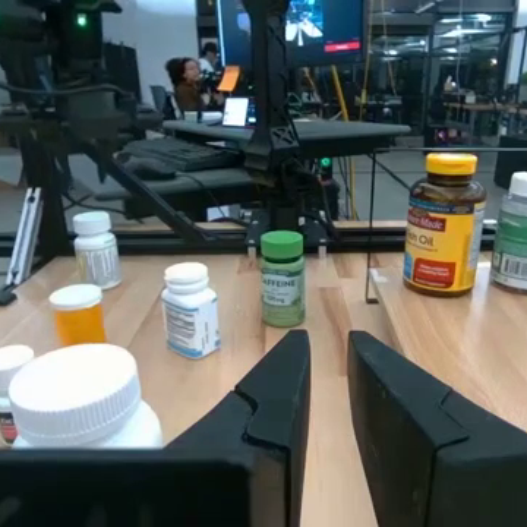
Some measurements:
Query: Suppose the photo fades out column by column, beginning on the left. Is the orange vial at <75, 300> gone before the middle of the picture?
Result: yes
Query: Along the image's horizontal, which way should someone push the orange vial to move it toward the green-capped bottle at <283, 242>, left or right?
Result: right
